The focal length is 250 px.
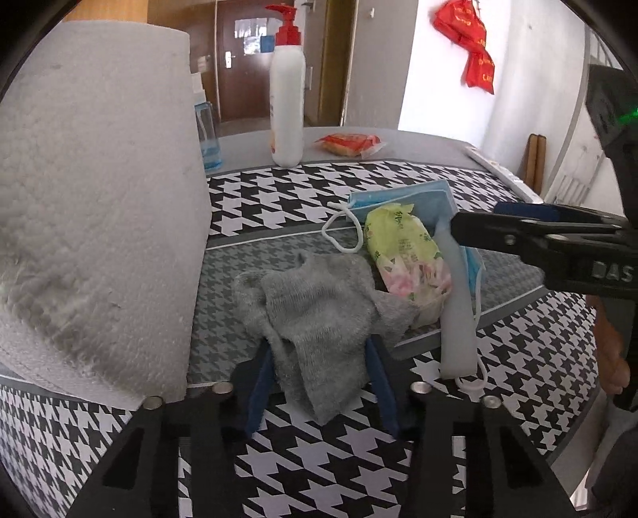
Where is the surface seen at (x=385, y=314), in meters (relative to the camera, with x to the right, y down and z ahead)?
(0.033, 0.019, 0.120)

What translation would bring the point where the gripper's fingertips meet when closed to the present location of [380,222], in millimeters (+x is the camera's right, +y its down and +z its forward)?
(38, -69, 18)

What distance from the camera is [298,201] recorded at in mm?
220

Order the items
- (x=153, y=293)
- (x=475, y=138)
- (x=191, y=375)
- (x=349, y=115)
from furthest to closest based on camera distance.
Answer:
(x=349, y=115) → (x=475, y=138) → (x=191, y=375) → (x=153, y=293)

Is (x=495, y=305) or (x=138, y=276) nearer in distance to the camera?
(x=138, y=276)

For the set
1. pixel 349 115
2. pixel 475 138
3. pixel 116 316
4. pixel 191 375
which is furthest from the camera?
pixel 349 115

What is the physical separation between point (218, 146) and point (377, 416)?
31.8cm

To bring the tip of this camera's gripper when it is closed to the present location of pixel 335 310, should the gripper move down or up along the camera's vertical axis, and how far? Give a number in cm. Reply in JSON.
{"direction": "up", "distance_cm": 1.8}

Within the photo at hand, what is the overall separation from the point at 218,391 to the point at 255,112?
12.705 ft

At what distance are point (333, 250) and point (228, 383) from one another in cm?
12.3

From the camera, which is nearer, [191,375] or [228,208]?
[191,375]

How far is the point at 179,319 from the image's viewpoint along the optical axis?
0.370 feet

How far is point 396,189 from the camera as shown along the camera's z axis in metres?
0.171

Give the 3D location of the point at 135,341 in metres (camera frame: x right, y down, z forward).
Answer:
(-0.067, 0.024, 0.068)

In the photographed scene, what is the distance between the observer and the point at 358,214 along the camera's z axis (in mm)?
176

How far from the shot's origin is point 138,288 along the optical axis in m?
0.075

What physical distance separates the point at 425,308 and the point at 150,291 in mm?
138

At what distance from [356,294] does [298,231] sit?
0.086 meters

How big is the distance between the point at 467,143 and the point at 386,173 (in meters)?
0.394

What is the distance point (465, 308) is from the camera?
132 mm

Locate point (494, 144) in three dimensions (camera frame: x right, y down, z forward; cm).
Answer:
(128.3, -97.4, 127.3)

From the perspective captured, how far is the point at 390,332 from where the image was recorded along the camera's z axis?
0.396ft

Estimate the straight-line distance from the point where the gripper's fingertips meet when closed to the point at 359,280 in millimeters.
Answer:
39

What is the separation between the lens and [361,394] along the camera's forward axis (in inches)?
4.50

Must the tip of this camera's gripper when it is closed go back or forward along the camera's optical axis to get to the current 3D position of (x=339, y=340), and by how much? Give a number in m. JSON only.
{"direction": "back", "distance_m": 0.020}

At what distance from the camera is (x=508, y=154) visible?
134.8 centimetres
